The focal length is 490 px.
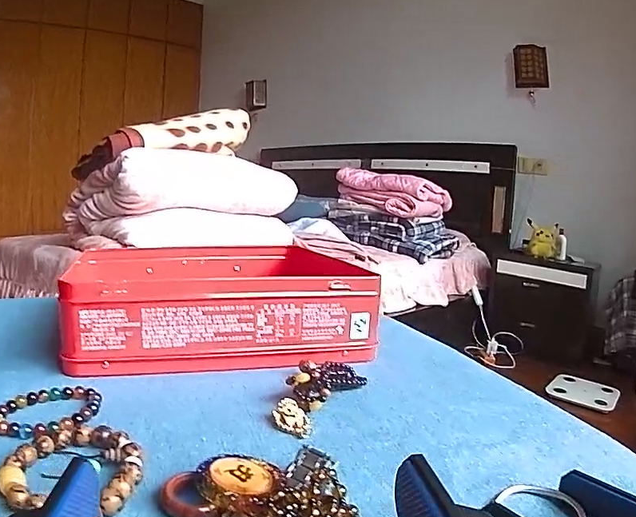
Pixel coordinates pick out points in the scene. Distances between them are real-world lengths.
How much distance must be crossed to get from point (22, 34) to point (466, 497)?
155.52 inches

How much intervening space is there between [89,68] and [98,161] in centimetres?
262.7

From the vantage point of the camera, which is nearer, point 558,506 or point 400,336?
point 558,506

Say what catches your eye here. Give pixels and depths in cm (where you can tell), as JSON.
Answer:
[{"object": "amber disc", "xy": [244, 477], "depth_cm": 17.8}, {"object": "open red tin", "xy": [220, 320], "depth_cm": 34.0}, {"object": "red ring", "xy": [188, 499]}, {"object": "wooden bead bracelet", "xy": [67, 438]}]

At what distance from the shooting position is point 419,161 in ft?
9.445

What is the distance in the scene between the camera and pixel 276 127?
3647 mm

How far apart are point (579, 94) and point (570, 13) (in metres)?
0.487

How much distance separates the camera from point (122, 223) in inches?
51.85

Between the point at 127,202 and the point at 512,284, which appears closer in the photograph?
the point at 127,202

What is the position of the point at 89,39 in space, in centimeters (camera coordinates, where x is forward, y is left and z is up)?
(334.7, 172.2, 182.3)

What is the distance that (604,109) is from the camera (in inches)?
86.27

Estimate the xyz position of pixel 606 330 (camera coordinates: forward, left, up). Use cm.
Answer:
(200.9, -137.2, -27.9)

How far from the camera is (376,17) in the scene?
9.909 feet

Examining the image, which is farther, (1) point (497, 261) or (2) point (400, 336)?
(1) point (497, 261)

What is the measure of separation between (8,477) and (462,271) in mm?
2209

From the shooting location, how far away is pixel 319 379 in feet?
0.934

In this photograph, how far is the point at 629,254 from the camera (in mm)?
2166

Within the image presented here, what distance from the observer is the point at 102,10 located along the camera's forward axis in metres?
3.385
